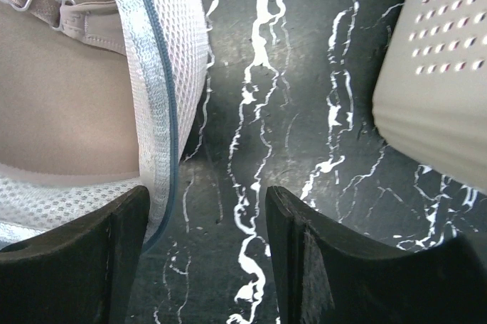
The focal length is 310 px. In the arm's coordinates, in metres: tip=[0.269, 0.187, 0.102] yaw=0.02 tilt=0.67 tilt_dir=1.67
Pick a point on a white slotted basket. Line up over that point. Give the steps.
White slotted basket: at (455, 89)
Going straight down, the gripper lands at: (217, 154)
Gap right in the picture ≈ 0.103 m
Gap up in the picture ≈ 0.049 m
Picture right, in the arm's axes = (cos(yaw), sin(yaw)) = (cos(0.02), sin(0.02)) = (1.000, 0.020)
Picture up, in the arm's axes = (-sin(yaw), cos(yaw)) = (-0.020, 1.000)
Move = gap right * picture right + gap up * picture up = 0.103 * (1.000, 0.020) + 0.049 * (-0.020, 1.000) = (0.102, 0.051) m
Target = tip + move = (0.269, 0.187) + (0.102, 0.051) = (0.371, 0.238) m
Distance to move = sqrt(0.102^2 + 0.051^2) = 0.114 m
Already lined up (within 0.02 m)? 0.114 >= 0.02, so no
